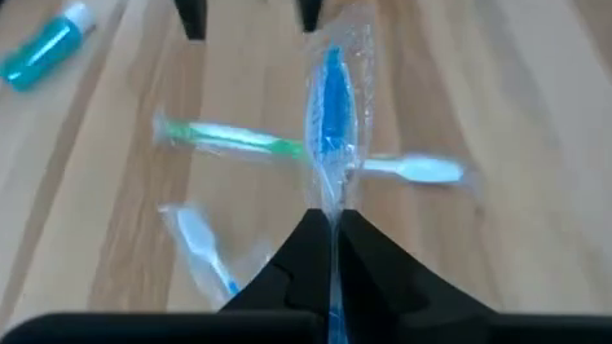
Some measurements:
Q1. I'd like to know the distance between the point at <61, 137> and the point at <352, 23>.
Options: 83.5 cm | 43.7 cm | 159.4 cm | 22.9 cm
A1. 22.9 cm

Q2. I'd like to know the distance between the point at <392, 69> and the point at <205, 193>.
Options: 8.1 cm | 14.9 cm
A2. 14.9 cm

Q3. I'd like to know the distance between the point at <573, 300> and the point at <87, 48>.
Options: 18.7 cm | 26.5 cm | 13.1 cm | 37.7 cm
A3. 37.7 cm

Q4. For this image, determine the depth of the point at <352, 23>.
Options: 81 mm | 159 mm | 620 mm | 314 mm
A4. 314 mm

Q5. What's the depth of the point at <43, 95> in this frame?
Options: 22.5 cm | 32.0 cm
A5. 32.0 cm

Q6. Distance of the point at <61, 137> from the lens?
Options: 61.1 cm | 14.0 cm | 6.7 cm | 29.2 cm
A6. 29.2 cm

